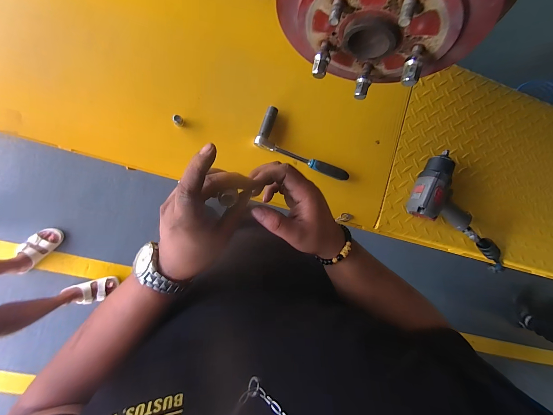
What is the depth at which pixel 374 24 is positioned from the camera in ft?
0.87

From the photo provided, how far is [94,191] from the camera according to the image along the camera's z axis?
4.305 ft

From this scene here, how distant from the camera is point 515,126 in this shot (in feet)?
2.37

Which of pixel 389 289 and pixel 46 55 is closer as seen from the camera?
pixel 389 289

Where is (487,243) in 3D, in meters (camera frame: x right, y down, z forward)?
(0.567, 0.096, 0.664)

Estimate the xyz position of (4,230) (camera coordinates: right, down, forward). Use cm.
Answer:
(-136.1, 11.3, 123.7)

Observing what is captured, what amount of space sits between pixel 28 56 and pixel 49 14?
97 millimetres

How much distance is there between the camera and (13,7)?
19.58 inches

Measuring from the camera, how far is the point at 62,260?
1.27 metres

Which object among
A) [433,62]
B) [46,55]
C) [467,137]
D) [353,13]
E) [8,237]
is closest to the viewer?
[353,13]

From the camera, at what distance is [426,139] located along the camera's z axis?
0.67 m

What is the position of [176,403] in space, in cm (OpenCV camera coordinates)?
(-7.5, 14.6, 18.4)

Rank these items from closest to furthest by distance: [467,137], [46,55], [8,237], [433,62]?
[433,62] < [46,55] < [467,137] < [8,237]

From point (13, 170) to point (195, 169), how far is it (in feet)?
5.36

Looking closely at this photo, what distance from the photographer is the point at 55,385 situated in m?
0.27

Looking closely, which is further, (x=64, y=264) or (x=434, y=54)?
(x=64, y=264)

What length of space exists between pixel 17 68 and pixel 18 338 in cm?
149.3

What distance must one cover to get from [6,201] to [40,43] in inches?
46.05

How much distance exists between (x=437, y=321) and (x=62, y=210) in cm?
164.9

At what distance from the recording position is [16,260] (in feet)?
3.72

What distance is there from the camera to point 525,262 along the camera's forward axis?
2.388 ft

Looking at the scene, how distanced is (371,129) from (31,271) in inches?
66.80

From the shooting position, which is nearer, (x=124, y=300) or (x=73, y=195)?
(x=124, y=300)
